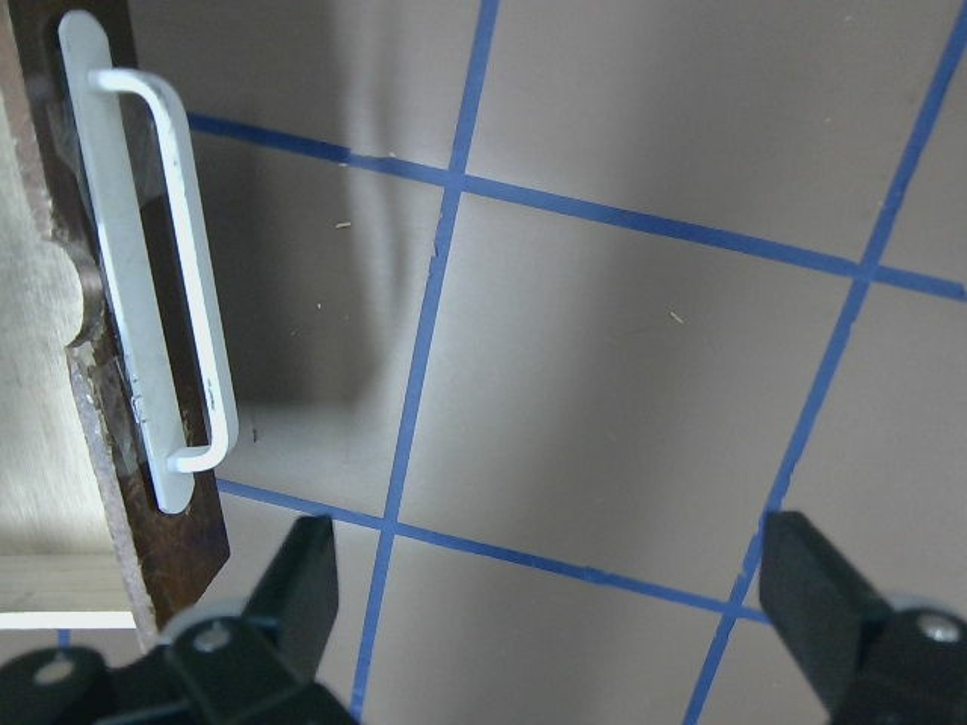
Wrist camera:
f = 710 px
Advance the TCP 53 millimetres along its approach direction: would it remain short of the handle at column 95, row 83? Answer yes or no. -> Yes
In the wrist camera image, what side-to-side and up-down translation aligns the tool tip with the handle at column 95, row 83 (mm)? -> To center the handle at column 95, row 83 on the tool axis, the gripper moves 162 millimetres to the left and 117 millimetres up.
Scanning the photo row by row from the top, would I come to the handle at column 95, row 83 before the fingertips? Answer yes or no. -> Yes.
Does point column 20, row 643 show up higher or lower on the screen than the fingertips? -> Point column 20, row 643 is lower in the camera image.
